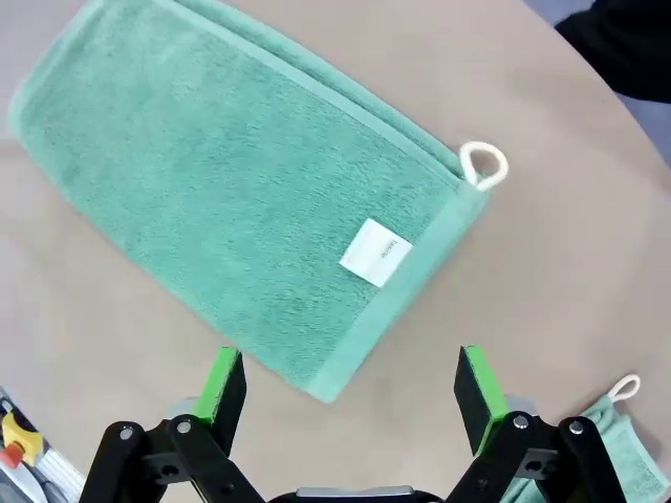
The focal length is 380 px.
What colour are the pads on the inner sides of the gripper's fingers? bright green
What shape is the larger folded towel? roughly rectangular
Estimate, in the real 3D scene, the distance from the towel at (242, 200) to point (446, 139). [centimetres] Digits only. 13.3
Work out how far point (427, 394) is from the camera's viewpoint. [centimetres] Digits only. 25.0
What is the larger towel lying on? a table
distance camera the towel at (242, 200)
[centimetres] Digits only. 23.6
